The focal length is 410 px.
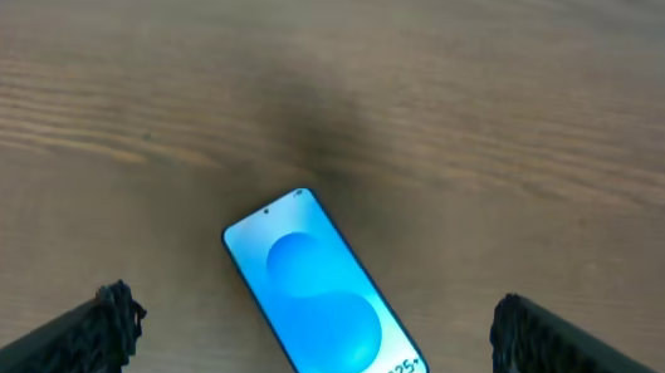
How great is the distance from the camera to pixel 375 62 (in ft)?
1.214

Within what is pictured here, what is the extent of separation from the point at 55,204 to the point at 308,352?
0.681 ft

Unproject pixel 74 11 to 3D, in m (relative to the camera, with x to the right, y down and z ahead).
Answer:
(-0.232, -0.157, 0.349)

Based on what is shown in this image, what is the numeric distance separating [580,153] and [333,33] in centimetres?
24.3

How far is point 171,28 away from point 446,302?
1.063 ft

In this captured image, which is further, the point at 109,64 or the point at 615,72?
the point at 615,72

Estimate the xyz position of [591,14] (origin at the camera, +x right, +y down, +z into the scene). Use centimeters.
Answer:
(27.1, -18.1, 43.1)

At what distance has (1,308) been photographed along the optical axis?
0.839 feet

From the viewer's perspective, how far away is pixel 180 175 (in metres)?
0.306

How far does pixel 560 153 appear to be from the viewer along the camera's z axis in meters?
0.358

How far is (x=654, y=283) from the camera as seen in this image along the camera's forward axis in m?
0.324

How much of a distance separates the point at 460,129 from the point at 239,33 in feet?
0.704

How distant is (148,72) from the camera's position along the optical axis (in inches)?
13.22

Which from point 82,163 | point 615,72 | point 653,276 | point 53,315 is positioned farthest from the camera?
point 615,72

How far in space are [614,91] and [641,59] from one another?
5.9 centimetres

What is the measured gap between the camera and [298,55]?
0.361 metres

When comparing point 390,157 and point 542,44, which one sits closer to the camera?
point 390,157

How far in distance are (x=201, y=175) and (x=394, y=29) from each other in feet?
0.745

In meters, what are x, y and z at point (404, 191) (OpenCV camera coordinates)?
(0.056, 0.004, 0.325)

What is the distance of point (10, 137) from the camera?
0.979 feet

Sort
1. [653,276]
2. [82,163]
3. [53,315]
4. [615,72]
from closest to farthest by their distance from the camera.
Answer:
[53,315] < [82,163] < [653,276] < [615,72]

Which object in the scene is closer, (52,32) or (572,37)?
(52,32)

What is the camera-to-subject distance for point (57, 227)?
0.914ft
